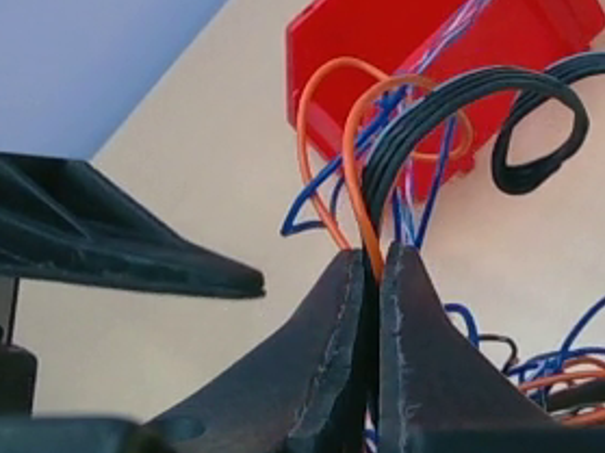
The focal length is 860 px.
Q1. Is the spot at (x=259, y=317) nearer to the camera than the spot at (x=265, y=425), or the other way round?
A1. The spot at (x=265, y=425).

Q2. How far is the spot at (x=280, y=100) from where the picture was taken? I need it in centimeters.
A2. 61.7 cm.

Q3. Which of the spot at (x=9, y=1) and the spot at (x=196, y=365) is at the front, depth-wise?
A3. The spot at (x=196, y=365).

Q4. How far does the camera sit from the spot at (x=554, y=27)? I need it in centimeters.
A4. 43.1 cm.

